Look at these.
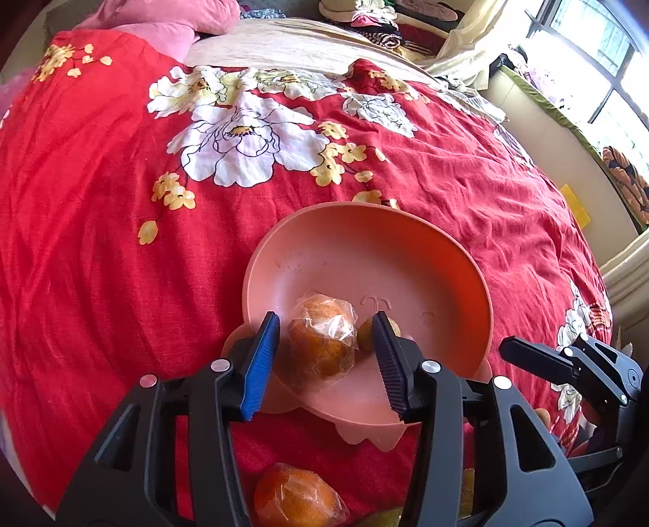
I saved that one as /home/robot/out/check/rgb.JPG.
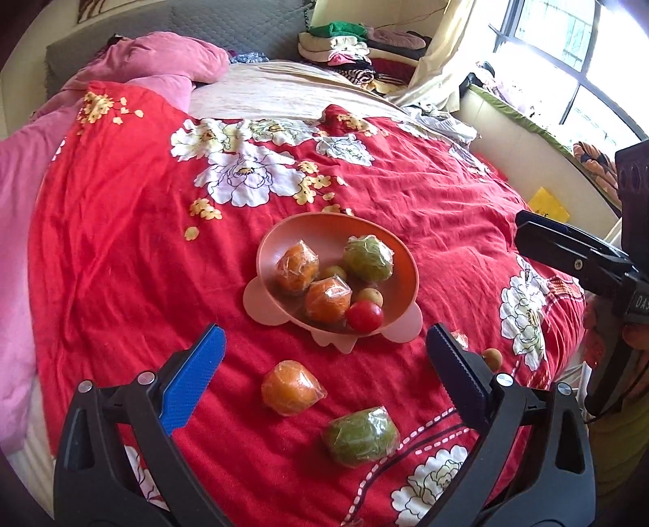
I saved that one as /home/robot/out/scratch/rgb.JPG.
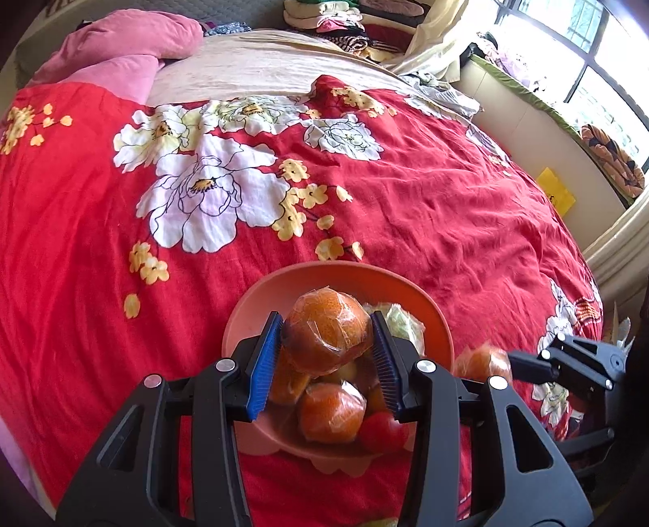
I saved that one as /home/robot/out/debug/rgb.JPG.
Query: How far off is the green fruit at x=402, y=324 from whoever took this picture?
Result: It's about 14.5 centimetres away.
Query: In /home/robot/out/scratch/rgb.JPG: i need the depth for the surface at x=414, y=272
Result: Its depth is about 24.0 centimetres.
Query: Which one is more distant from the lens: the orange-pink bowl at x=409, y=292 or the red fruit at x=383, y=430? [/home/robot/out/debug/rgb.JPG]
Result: The orange-pink bowl is the farther one.
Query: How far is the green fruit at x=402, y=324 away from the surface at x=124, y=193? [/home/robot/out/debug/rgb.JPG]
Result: Best guess: 28.2 centimetres.
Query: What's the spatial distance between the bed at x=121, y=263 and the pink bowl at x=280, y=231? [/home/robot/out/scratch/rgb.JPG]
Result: It comes to 17.6 centimetres.
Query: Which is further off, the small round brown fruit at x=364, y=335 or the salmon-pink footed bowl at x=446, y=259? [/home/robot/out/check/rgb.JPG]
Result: The salmon-pink footed bowl lies farther out.
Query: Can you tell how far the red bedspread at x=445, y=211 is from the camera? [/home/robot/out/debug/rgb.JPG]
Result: Somewhere near 25.2 centimetres.
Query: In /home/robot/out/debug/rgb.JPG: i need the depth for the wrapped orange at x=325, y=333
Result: Roughly 10.1 centimetres.
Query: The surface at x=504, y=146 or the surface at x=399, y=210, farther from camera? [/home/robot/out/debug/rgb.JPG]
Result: My answer is the surface at x=504, y=146.
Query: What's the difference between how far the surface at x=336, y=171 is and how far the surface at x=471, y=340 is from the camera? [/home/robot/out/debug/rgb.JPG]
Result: Roughly 6.3 centimetres farther from the camera.
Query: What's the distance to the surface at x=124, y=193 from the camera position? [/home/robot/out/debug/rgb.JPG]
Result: About 19.2 centimetres from the camera.
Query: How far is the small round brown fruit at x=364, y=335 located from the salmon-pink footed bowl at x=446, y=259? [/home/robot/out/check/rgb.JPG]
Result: About 8.6 centimetres, straight-line.
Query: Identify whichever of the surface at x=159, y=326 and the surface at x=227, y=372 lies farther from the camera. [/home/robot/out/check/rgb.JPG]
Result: My answer is the surface at x=159, y=326.
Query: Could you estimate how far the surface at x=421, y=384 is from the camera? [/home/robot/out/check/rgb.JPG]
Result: Its depth is about 7.1 centimetres.
